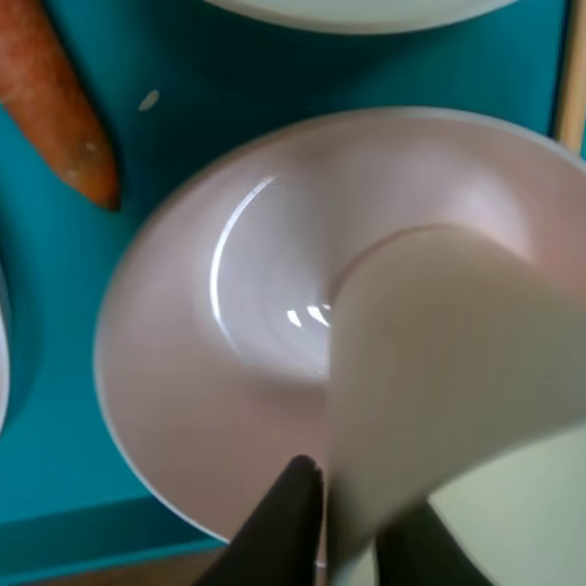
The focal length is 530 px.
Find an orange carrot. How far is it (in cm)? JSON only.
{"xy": [0, 33], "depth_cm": 9.9}
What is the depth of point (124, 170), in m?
0.132
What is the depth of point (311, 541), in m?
0.073
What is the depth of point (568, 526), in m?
0.119
